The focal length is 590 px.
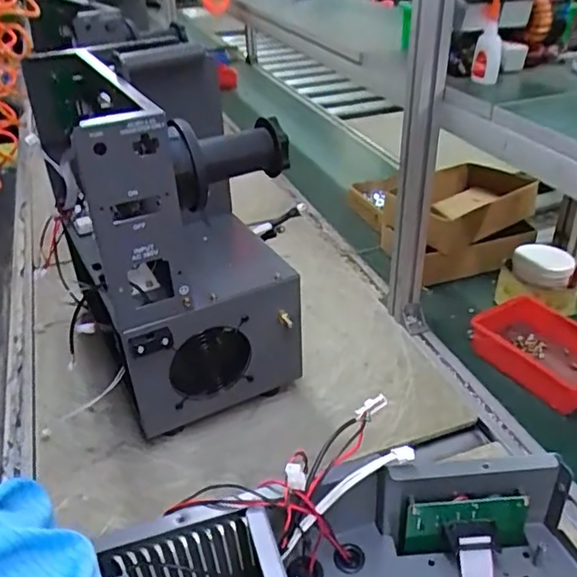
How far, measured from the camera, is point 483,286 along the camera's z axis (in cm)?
112.8

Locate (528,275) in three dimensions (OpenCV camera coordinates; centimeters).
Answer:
(41.0, -2.3, 100.8)

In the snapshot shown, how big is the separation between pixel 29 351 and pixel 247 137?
0.552 m

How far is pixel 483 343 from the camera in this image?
91.4 centimetres

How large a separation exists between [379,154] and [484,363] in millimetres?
934

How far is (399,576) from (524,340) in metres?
0.584

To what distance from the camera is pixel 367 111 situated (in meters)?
2.066

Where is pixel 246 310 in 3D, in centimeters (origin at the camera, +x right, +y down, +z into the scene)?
(-5.5, 2.8, 76.3)

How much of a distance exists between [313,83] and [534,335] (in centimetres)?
191.3

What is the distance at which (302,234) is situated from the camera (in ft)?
4.214

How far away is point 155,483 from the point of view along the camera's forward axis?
76.2 cm

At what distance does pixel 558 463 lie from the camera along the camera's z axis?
46.9cm

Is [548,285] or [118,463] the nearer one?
[118,463]

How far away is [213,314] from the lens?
0.740 m

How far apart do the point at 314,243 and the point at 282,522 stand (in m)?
0.871

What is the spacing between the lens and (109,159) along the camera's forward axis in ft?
1.911

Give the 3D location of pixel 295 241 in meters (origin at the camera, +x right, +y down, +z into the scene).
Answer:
(0.015, -0.100, 1.263)

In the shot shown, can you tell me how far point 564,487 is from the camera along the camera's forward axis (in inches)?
19.17

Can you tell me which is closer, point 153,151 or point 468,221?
point 153,151

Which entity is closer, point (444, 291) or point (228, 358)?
point (228, 358)

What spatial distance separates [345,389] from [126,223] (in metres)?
0.440

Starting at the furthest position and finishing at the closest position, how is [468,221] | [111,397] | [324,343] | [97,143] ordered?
1. [468,221]
2. [324,343]
3. [111,397]
4. [97,143]

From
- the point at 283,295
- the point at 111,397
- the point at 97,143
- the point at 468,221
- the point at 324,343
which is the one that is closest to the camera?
the point at 97,143
